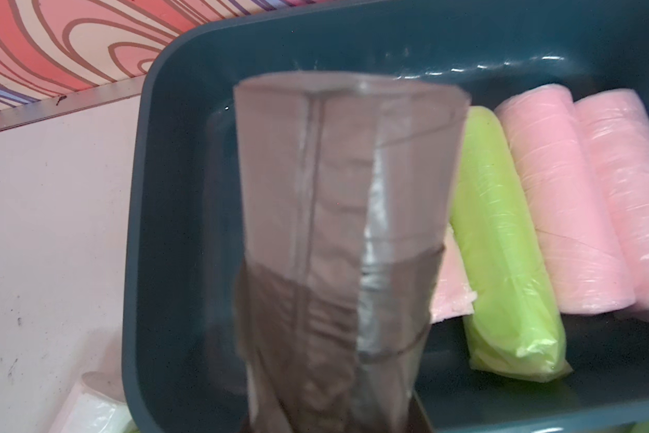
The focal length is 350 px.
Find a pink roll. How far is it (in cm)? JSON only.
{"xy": [580, 245], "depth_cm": 20.6}
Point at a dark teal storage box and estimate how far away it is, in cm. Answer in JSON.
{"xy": [583, 29], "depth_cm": 26.9}
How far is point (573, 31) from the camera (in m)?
0.271
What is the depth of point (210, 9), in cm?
31.3
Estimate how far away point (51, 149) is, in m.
0.305
